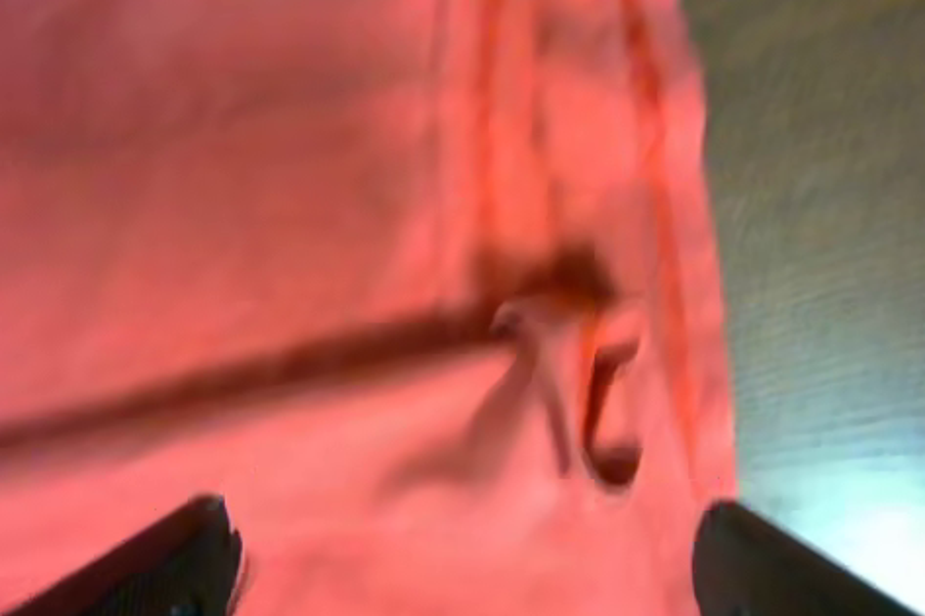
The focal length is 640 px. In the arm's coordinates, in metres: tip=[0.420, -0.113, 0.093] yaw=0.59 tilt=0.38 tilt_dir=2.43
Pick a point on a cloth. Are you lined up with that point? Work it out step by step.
Cloth: at (280, 253)
Spot straight below the gripper: (499, 389)
Offset right in the picture ≈ -0.070 m
Offset up in the picture ≈ 0.042 m
Picture right, in the arm's axes = (cos(yaw), sin(yaw)) = (cos(0.59), sin(0.59)) = (0.831, 0.556)
Picture up, in the arm's axes = (-sin(yaw), cos(yaw)) = (-0.556, 0.831)
Move = offset right × picture right + offset up × picture up = -0.070 × (0.831, 0.556) + 0.042 × (-0.556, 0.831) = (-0.082, -0.004) m
New position = tip + move = (0.420, -0.113) + (-0.082, -0.004) = (0.338, -0.117) m
Length of the move = √((-0.082)² + (-0.004)²) = 0.082 m
Lined up (within 0.02 m)? 0.082 ≥ 0.02, so no
